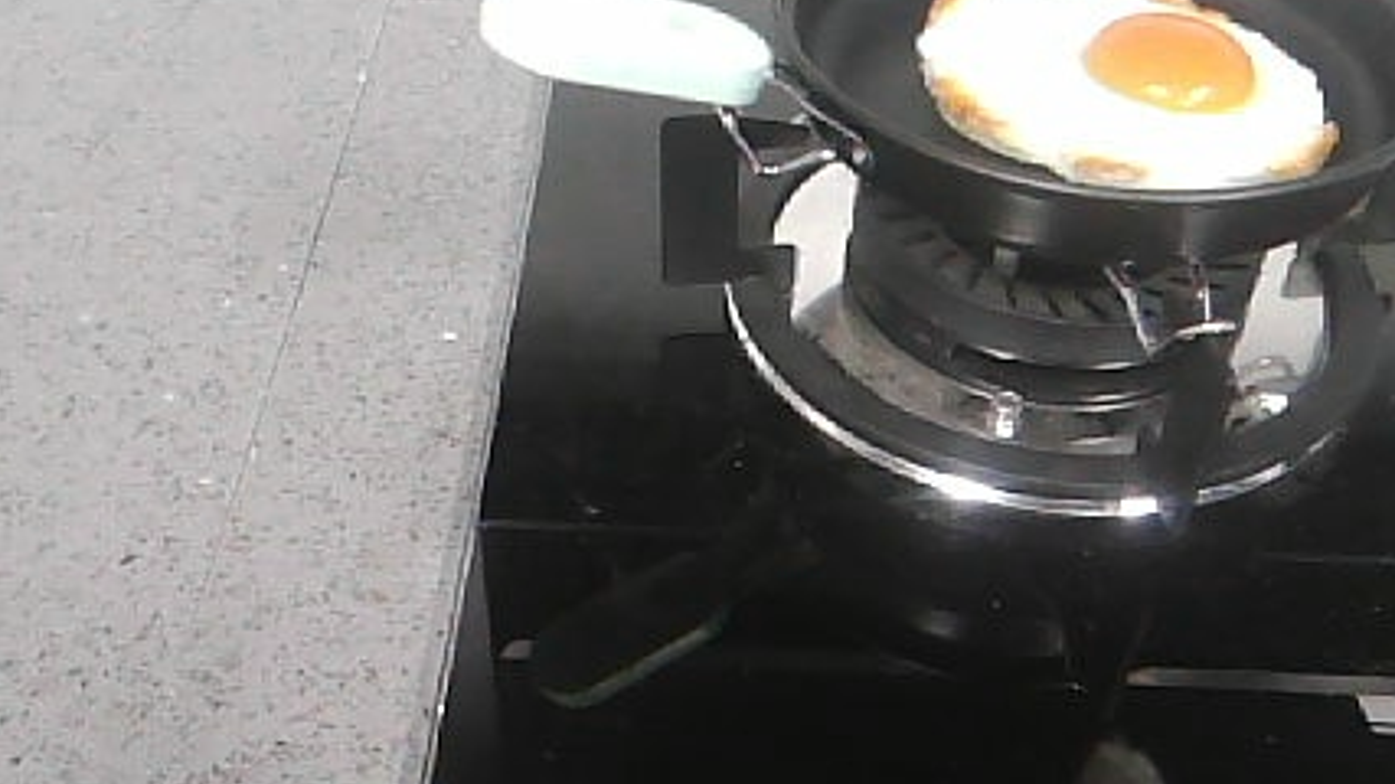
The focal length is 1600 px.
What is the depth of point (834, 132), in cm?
36.9
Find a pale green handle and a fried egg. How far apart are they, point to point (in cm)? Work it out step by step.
Pale green handle: pixel (566, 27), depth ≈ 32.6 cm
Fried egg: pixel (1089, 76), depth ≈ 39.5 cm
Offset in the image plane ≈ 12.2 cm
Depth offset = 39.5 − 32.6 = 6.9 cm
Straight-line distance = √(offset in the image plane² + depth offset²) = √(12.2² + 6.9²) = 14.0 cm
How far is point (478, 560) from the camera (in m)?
0.383
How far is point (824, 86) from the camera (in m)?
0.362
